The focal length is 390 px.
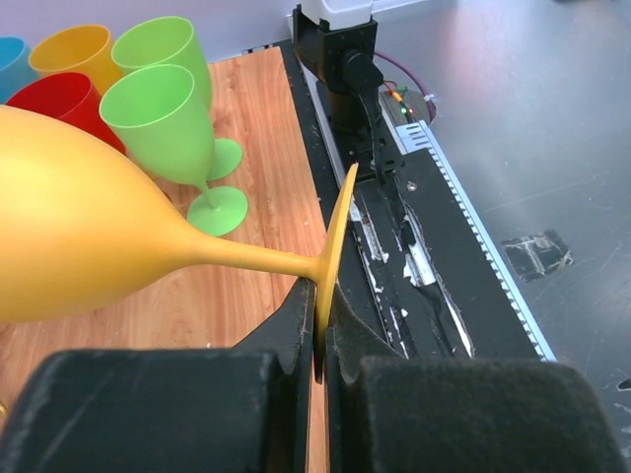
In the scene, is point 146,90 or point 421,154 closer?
point 146,90

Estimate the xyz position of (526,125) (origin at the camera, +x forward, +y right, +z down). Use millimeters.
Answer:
(466, 251, -140)

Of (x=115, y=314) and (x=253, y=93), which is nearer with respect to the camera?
(x=115, y=314)

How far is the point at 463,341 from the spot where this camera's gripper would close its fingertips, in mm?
239

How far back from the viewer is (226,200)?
462 millimetres

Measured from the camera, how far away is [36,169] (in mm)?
112

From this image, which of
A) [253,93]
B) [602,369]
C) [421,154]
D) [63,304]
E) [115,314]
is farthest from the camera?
[253,93]

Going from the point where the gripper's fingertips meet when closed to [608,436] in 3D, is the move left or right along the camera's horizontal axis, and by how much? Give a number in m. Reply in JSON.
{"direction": "right", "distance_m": 0.024}

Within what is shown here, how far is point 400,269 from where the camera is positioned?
38.7 centimetres

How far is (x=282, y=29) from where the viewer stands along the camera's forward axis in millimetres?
695

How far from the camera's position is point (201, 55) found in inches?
15.15

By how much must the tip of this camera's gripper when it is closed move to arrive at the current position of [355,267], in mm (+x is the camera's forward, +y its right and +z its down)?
(254, 36, 10)

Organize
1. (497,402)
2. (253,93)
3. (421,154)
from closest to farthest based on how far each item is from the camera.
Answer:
1. (497,402)
2. (421,154)
3. (253,93)

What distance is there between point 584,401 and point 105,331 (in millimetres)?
444

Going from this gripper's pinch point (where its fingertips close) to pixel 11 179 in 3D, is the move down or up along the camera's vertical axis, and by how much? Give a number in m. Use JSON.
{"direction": "up", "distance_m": 0.036}

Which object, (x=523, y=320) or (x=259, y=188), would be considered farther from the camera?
(x=259, y=188)

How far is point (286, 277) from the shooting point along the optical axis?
0.40 m

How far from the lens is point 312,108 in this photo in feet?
1.80

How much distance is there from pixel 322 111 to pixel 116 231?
0.45 m

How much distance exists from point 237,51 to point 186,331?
21.56 inches

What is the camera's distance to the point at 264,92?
572 mm

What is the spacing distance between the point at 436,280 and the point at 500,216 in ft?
0.34

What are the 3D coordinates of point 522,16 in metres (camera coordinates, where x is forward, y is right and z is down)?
(0.589, 0.311, -0.347)

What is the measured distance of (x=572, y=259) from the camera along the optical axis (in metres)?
0.36

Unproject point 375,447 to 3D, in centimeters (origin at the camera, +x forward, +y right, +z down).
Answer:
(3.0, 0.4, 1.6)

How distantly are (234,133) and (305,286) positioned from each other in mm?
447

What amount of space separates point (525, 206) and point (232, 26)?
571 mm
